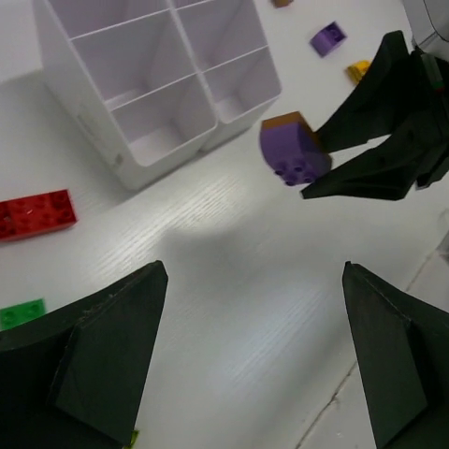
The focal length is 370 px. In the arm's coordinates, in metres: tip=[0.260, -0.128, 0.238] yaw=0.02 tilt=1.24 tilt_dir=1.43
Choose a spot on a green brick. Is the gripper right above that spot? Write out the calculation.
Green brick: at (15, 315)
Where the gripper would land: (155, 318)
Error right in the image: about -0.110 m
Error up in the image: about -0.004 m
Image right, in the arm's axes = (cos(yaw), sin(yaw)) = (cos(0.02), sin(0.02)) = (1.000, 0.020)
Image up, in the arm's axes = (-sin(yaw), cos(yaw)) = (-0.020, 1.000)
Move = error right * image right + error up * image up = -0.110 * (1.000, 0.020) + (-0.004) * (-0.020, 1.000) = (-0.110, -0.006) m
Goal = tip + move = (0.260, -0.128) + (-0.110, -0.006) = (0.150, -0.134) m
Length of the move = sqrt((-0.110)^2 + (-0.006)^2) = 0.110 m
Lined up (within 0.02 m)? 0.110 >= 0.02, so no
